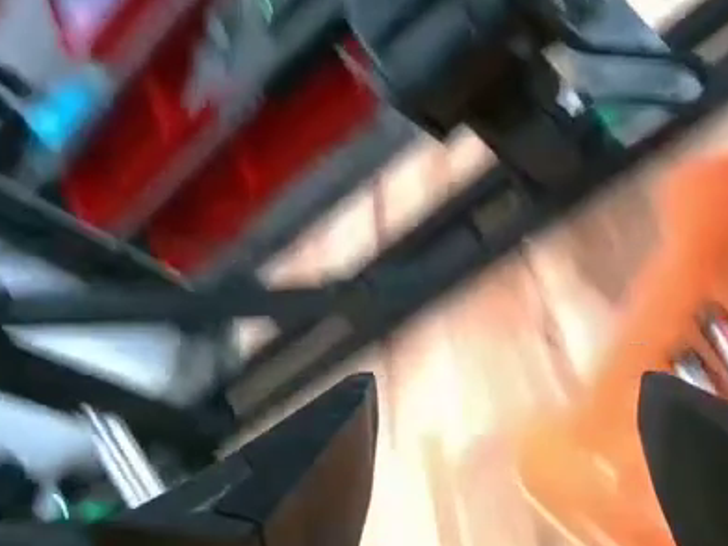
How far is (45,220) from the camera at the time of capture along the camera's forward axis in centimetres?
61.7

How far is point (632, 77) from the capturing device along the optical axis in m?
0.33

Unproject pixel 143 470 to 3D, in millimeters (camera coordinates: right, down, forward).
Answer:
(-157, 144, 460)

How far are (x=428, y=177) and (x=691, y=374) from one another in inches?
12.25

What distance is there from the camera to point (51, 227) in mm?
618

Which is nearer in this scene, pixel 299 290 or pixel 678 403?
pixel 678 403

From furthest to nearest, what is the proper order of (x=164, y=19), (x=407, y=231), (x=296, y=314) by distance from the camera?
1. (x=164, y=19)
2. (x=407, y=231)
3. (x=296, y=314)

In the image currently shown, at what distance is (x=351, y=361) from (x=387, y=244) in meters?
0.09

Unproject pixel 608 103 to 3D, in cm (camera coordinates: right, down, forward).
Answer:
(13.9, -9.7, 33.0)

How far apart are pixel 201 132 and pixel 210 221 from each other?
0.942ft

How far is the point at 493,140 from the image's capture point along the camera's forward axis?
0.32 metres

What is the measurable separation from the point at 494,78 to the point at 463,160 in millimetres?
203

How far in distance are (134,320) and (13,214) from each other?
278 millimetres

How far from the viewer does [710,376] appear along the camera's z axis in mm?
241

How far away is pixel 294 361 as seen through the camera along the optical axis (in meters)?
0.49

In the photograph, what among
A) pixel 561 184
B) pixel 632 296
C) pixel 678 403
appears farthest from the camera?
pixel 561 184

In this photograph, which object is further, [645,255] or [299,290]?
[299,290]

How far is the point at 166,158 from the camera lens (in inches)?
80.88

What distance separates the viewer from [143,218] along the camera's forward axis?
2.19m

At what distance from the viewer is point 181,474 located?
19.48 inches

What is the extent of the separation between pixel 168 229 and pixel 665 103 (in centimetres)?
214.8

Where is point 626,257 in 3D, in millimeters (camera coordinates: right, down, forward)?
(143, -9, 313)

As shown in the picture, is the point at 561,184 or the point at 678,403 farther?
the point at 561,184
